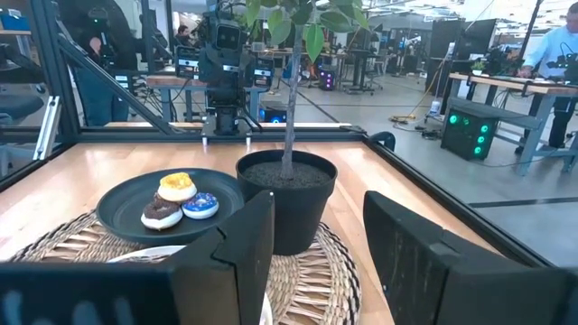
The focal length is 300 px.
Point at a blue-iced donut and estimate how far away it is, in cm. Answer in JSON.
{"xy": [201, 207], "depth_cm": 39.8}
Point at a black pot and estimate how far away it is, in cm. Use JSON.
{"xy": [300, 202], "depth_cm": 31.3}
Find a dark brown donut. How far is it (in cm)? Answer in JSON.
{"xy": [159, 208], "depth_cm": 38.9}
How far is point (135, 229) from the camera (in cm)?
36.9
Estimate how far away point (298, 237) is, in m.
0.342
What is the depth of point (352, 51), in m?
4.989
